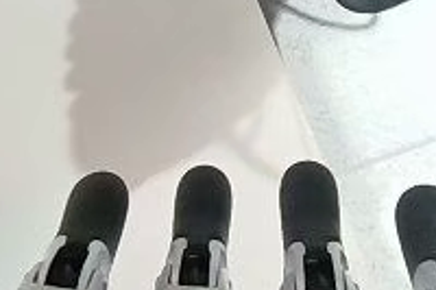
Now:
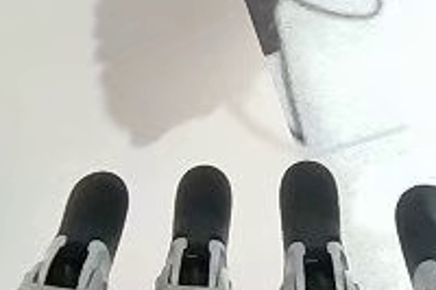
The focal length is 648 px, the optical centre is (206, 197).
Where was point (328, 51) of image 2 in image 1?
[347, 66]
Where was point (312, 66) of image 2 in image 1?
[334, 83]
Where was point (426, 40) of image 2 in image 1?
out of view
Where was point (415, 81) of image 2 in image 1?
out of view
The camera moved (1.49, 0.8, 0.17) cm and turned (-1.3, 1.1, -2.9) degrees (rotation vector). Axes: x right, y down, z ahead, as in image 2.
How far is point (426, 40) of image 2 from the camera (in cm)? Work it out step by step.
Match in image 1: out of view, so can't triangulate
Estimated depth ~ 57.6 cm
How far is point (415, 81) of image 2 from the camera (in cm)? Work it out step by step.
Match in image 1: out of view, so can't triangulate
Estimated depth ~ 58.7 cm
